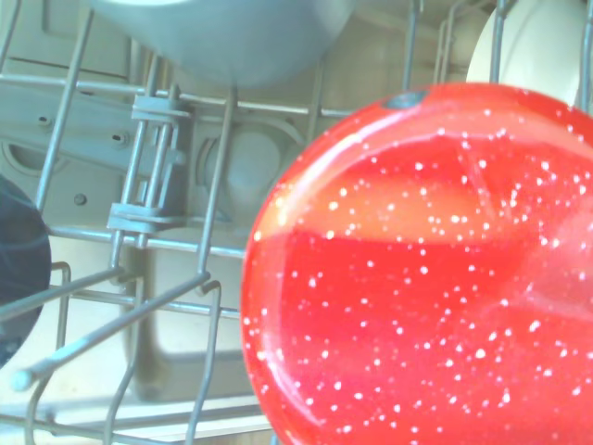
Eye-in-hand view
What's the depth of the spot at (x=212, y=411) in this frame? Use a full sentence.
The depth of the spot at (x=212, y=411) is 16.7 inches.
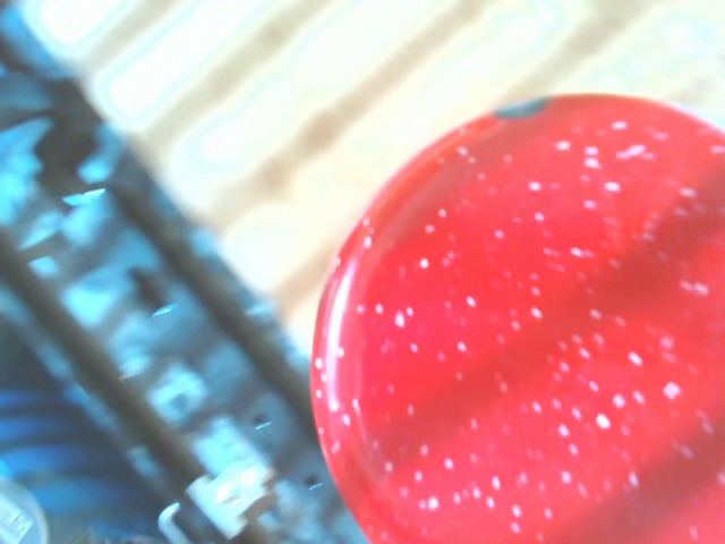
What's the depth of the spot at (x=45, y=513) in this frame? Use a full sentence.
The depth of the spot at (x=45, y=513) is 11.6 inches.
